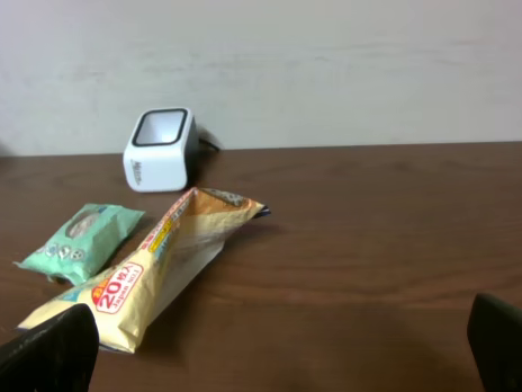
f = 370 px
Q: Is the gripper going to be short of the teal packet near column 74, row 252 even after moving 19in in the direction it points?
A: no
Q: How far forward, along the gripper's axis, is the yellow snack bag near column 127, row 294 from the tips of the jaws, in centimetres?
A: 12.6cm
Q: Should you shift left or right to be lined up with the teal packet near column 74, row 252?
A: left
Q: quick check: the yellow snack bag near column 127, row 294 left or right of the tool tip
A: left
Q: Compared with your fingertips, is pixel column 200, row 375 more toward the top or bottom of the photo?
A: bottom
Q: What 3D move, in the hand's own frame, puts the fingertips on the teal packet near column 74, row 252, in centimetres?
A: 20.0cm to the left, 12.4cm down and 23.2cm forward
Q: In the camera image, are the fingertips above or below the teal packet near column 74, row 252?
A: below
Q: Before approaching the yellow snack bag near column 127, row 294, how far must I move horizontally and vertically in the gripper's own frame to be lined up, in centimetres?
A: 10.1cm to the left and 8.9cm down
